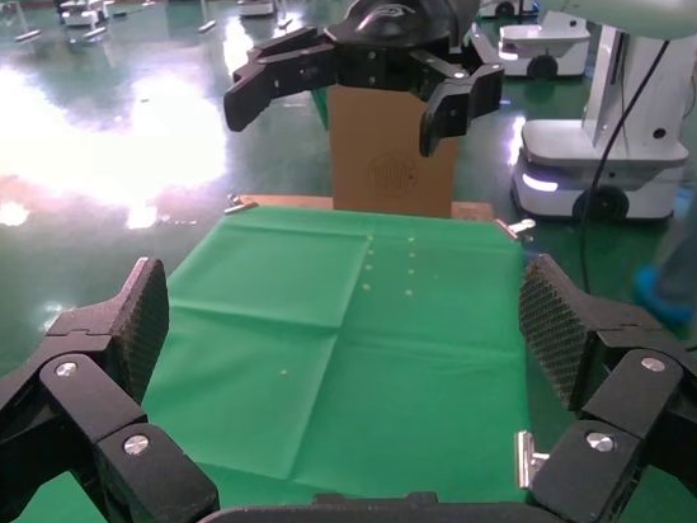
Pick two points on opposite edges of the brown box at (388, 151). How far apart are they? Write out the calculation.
Actual size ≈ 39.3 cm
Endpoints: (332, 147), (456, 157)
Size in the image = sqrt((456 - 332)^2 + (157 - 147)^2) = 124 px
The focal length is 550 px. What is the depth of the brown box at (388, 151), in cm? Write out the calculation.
Depth = focal length * actual size / size in the image = 550 * 39.3 / 124 = 174.3 cm
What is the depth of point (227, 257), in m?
1.006
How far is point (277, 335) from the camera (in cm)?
82.2
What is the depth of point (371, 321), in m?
0.844
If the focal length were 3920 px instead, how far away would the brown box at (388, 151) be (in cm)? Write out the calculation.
Depth = focal length * actual size / size in the image = 3920 * 39.3 / 124 = 1242.4 cm
